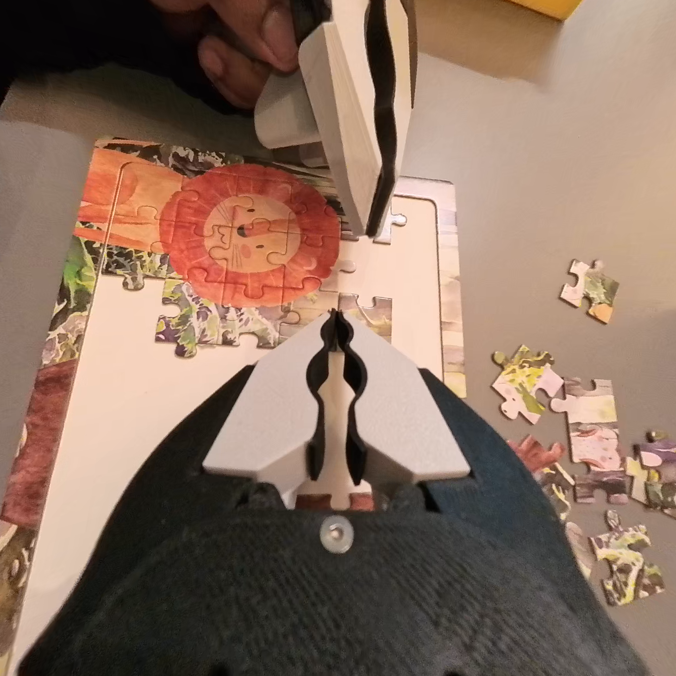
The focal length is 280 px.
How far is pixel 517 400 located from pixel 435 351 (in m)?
0.05

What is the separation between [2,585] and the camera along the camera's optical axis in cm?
11.8

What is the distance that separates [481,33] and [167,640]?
35.8 cm

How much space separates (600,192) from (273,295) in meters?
0.24

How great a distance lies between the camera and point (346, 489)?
0.14 metres

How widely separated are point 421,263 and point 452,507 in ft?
0.47

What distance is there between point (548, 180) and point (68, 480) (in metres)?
0.33

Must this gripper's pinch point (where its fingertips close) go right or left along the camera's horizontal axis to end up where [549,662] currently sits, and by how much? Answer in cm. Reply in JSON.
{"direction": "right", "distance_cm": 2.8}

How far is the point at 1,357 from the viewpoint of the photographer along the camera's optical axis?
0.14 meters

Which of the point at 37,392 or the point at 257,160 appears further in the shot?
the point at 257,160

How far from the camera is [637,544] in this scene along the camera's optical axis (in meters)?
0.15

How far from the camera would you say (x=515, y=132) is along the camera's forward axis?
204 mm

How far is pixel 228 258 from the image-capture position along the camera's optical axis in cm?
15.9

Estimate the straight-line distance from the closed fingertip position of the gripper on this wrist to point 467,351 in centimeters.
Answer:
8.0

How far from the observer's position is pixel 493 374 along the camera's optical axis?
16.5 cm

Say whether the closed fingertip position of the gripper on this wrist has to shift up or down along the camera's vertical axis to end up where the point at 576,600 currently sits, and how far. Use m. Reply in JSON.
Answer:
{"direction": "down", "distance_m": 0.057}

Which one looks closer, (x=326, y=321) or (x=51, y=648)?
(x=51, y=648)

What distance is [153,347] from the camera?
0.14 metres

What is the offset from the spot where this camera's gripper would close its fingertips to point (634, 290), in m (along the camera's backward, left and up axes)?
(-0.035, -0.196, 0.017)

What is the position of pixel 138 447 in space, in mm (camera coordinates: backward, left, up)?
(-134, 95, -52)

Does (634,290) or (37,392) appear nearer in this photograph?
(37,392)

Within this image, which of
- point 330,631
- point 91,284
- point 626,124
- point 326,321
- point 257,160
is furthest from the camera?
point 626,124

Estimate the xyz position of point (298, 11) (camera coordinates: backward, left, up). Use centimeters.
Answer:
(-9.1, 1.3, 10.5)

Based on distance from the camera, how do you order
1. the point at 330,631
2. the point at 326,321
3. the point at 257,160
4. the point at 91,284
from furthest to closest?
1. the point at 257,160
2. the point at 91,284
3. the point at 326,321
4. the point at 330,631

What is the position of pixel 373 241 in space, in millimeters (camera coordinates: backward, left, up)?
(-173, -21, 59)

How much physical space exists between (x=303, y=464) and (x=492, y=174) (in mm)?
221

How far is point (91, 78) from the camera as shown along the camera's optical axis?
0.17 metres
